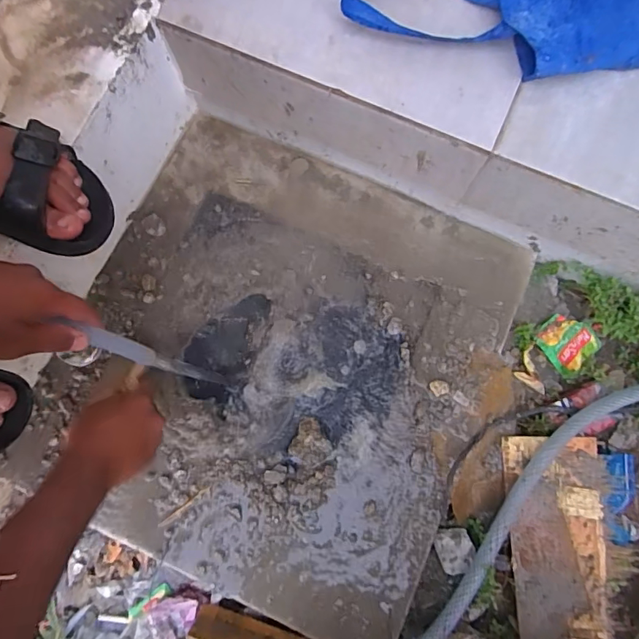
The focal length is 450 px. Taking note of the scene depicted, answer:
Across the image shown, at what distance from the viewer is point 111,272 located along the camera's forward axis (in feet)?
1.893

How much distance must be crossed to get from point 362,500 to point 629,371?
410 mm

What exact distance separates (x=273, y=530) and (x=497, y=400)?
321 millimetres

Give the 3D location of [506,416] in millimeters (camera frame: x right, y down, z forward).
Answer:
(245, 126, 582)

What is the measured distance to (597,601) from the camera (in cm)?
53.1

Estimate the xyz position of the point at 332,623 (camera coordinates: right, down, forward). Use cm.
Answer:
(1.4, 34.0, 49.9)

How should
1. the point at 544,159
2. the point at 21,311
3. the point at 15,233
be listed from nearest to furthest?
the point at 21,311, the point at 15,233, the point at 544,159

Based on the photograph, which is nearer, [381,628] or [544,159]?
[544,159]

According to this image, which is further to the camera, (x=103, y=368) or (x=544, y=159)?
(x=103, y=368)

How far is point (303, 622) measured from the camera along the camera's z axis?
502mm

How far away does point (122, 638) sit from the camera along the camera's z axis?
1.905 feet

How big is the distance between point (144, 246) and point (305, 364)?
26.4 centimetres

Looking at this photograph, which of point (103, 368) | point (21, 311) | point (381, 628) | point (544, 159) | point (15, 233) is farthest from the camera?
point (103, 368)

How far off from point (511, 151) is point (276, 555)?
50.8cm

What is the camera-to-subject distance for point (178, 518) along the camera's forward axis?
523mm

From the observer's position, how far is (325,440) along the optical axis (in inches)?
20.70

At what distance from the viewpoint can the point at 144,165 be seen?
569 millimetres

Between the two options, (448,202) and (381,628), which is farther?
(448,202)

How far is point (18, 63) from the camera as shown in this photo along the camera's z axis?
46.7 centimetres

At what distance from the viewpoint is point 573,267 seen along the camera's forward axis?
59.1cm

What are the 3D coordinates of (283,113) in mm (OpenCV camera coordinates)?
(-44, -249, 539)

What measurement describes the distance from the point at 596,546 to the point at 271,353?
0.465 m

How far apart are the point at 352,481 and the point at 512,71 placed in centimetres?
48.5
